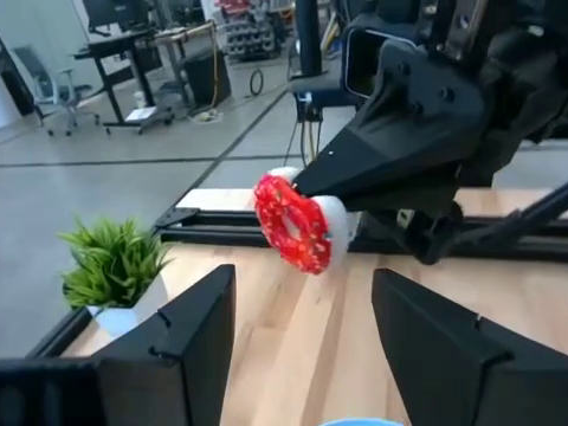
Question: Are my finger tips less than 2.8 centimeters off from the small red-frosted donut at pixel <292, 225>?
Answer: Nope.

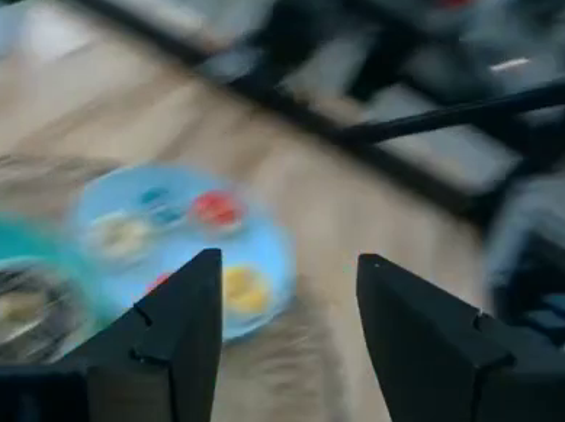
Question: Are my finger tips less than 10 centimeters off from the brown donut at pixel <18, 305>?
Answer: Nope.

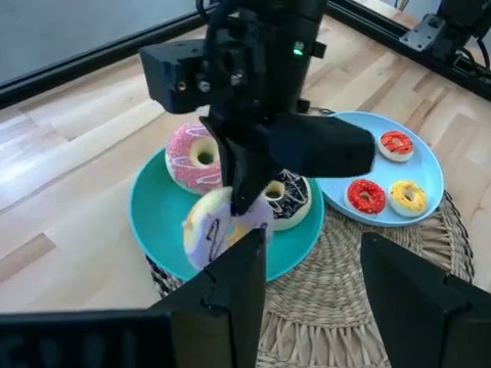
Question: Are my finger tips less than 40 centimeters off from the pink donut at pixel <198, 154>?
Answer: Yep.

